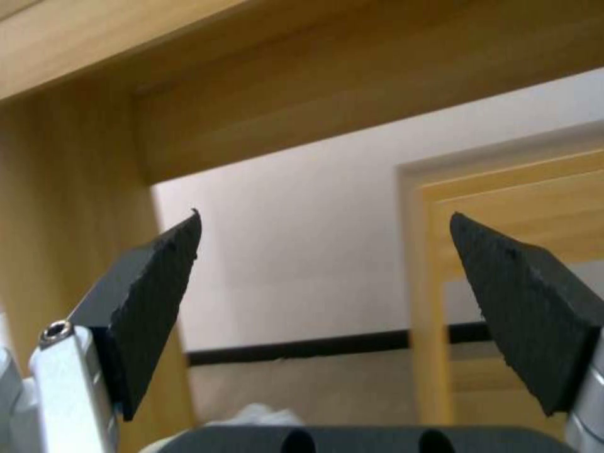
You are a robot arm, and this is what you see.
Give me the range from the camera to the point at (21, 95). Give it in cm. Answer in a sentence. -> From the viewpoint of this photo, the point at (21, 95) is 43.9 centimetres away.
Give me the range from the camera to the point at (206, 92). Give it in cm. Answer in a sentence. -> From the viewpoint of this photo, the point at (206, 92) is 70.6 centimetres away.
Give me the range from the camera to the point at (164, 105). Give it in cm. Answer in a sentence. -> From the viewpoint of this photo, the point at (164, 105) is 74.8 centimetres away.
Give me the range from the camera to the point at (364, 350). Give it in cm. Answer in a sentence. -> From the viewpoint of this photo, the point at (364, 350) is 103.1 centimetres away.
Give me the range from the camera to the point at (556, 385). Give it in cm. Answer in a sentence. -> From the viewpoint of this photo, the point at (556, 385) is 7.5 centimetres away.
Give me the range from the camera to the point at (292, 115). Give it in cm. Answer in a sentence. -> From the viewpoint of this photo, the point at (292, 115) is 67.8 centimetres away.
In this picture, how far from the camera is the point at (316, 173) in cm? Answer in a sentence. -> The point at (316, 173) is at a depth of 100.0 centimetres.
